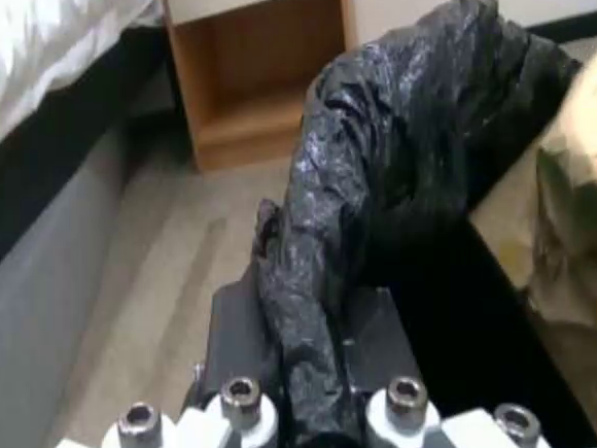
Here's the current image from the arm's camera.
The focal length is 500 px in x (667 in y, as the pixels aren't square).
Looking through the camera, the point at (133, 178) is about 127.7 cm away.
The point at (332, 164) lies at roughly 13.1 cm from the camera.
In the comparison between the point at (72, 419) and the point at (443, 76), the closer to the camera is the point at (443, 76).
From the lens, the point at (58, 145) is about 79.8 cm away.
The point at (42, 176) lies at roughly 75.2 cm from the camera.
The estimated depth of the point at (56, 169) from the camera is 79.2 cm.
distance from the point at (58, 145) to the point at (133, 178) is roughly 48.0 cm
